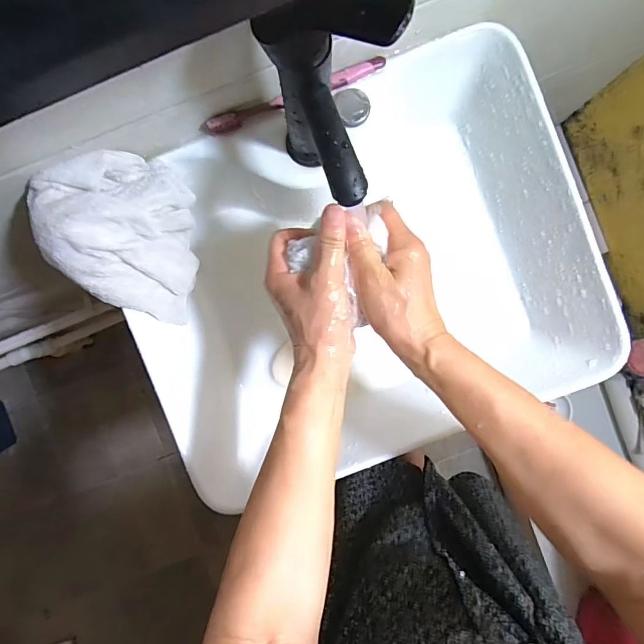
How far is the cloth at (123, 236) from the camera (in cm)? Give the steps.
Opposite edges: (113, 150), (113, 305)
Physical size across the view ≈ 15.4 cm
Apparent size = 305 − 150 = 155 px
Focal length ≈ 430 px
Depth = focal length × physical size / apparent size = 430 × 15.4 / 155 = 42.7 cm
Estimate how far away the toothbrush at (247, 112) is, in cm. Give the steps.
Opposite edges: (202, 132), (385, 58)
Physical size across the view ≈ 19.3 cm
Apparent size = √((385 − 202)² + (132 − 58)²) = 197 px
Depth = focal length × physical size / apparent size = 430 × 19.3 / 197 = 42.1 cm
